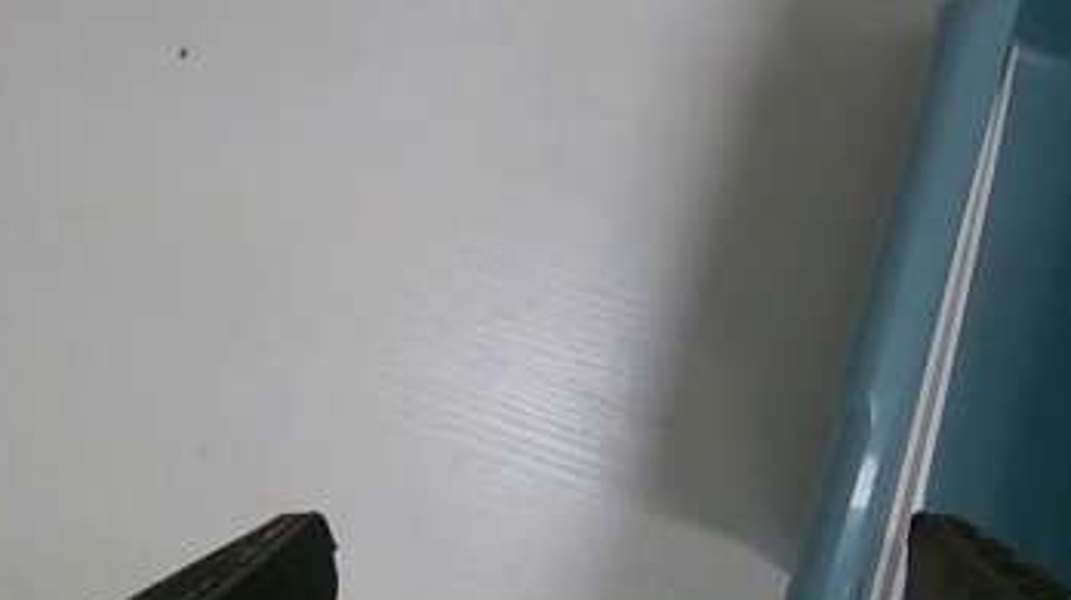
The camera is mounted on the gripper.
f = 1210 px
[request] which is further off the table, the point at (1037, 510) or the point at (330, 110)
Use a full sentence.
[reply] The one that's higher is the point at (1037, 510).
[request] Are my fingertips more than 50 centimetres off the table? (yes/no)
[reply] No.
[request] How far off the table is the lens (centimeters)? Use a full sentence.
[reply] The camera is 39.5 centimetres above the table.
